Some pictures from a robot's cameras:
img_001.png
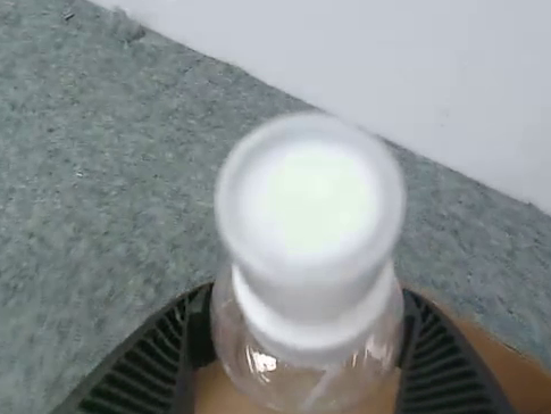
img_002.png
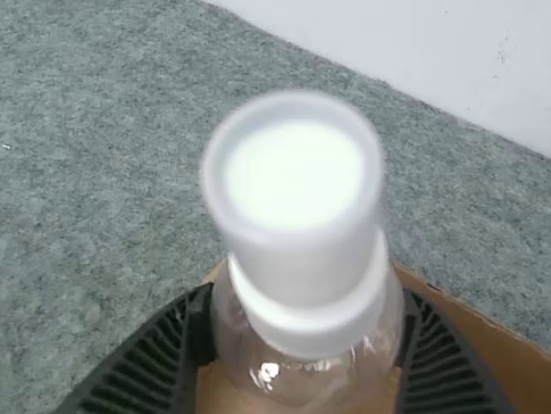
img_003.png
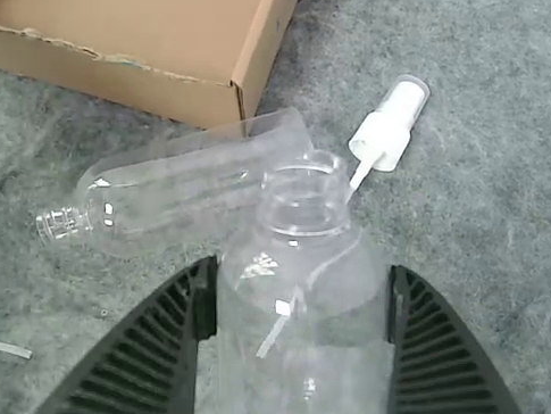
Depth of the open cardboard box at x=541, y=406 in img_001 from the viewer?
The depth is 232 mm.
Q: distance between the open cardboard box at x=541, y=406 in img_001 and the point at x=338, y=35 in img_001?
The distance is about 248 mm.
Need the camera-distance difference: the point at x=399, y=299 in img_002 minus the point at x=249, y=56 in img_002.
My estimate is -178 mm.
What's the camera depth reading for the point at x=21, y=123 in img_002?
Depth: 253 mm.
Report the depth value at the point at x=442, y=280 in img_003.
Its depth is about 226 mm.
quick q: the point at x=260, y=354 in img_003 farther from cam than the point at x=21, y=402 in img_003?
No
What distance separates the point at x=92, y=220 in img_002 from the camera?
I'd estimate 224 mm.
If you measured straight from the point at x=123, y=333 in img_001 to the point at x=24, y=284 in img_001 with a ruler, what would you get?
My estimate is 64 mm.
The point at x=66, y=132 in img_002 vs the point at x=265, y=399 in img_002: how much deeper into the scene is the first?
About 139 mm further away.
